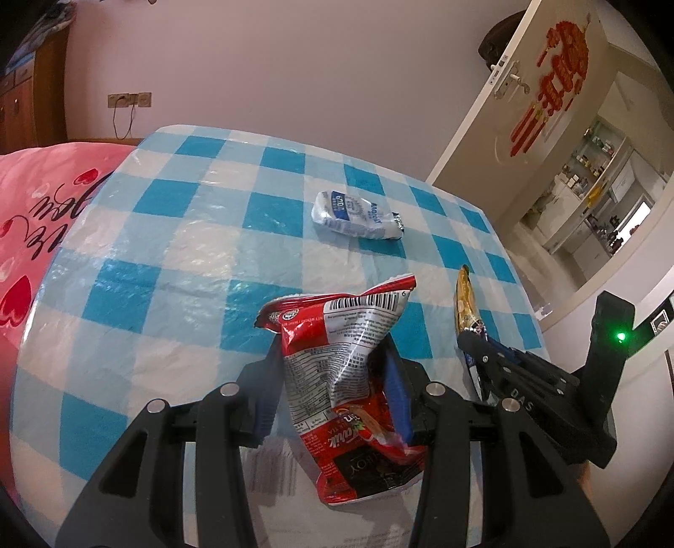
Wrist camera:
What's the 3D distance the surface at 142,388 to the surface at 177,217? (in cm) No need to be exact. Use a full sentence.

The direct distance between the surface at 142,388 and the surface at 177,217 works out to 15 cm.

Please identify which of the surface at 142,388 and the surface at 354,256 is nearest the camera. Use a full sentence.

Of the surface at 142,388 and the surface at 354,256, the lower depth value goes to the surface at 142,388.

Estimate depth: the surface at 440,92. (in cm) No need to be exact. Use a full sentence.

The range from the camera to the surface at 440,92 is 100 cm.

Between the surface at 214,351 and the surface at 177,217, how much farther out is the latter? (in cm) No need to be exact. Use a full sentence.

Relative to the surface at 214,351, the surface at 177,217 is further back by 5 cm.

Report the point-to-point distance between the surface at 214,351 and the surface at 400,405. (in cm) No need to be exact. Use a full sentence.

The distance of the surface at 214,351 from the surface at 400,405 is about 12 cm.

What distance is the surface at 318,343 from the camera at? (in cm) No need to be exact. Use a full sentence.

The surface at 318,343 has a depth from the camera of 10 cm.

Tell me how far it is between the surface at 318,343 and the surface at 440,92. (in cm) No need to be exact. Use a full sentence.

A straight line from the surface at 318,343 to the surface at 440,92 would be 144 cm long.

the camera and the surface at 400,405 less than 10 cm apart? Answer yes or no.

yes

